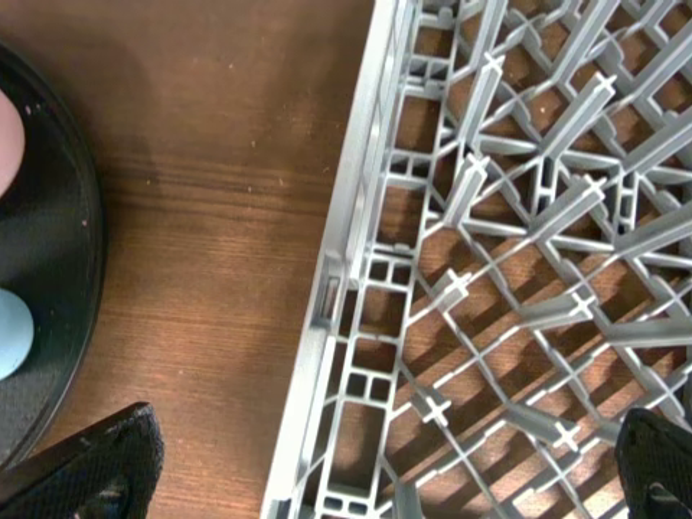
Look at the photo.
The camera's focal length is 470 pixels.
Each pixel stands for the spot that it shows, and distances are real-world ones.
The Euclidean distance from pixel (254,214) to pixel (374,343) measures 114 millimeters.
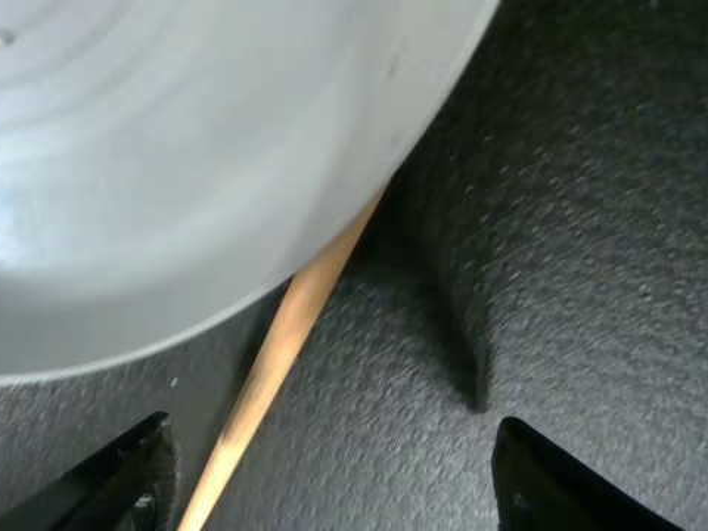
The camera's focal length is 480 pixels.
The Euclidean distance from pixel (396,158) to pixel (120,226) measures 58 millimeters.
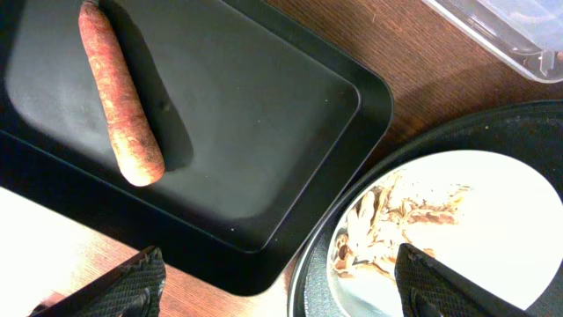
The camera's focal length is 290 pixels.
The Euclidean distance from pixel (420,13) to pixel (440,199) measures 138 millimeters.
